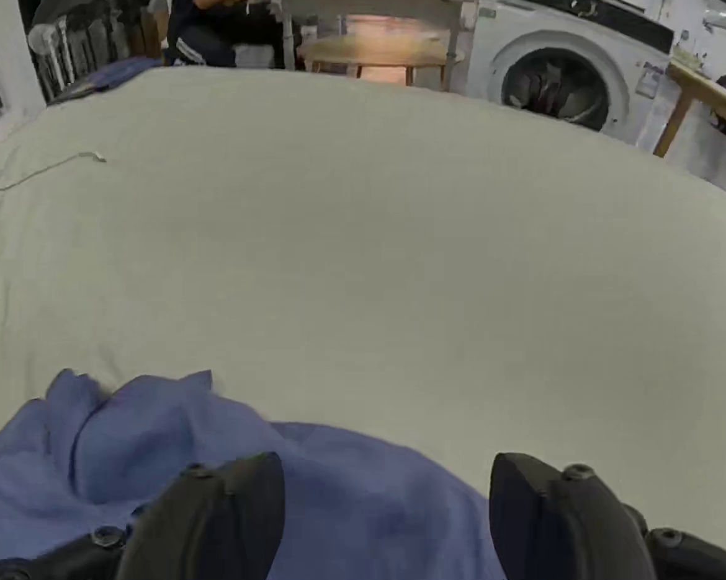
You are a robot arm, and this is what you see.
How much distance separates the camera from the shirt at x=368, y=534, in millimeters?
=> About 147 mm
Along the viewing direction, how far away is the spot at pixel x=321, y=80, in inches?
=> About 23.6 in
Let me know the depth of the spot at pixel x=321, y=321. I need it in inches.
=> About 9.4 in
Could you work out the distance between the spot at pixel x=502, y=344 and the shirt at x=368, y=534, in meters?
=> About 0.149 m
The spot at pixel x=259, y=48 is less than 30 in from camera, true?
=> No
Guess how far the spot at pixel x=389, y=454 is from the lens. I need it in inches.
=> About 6.8 in
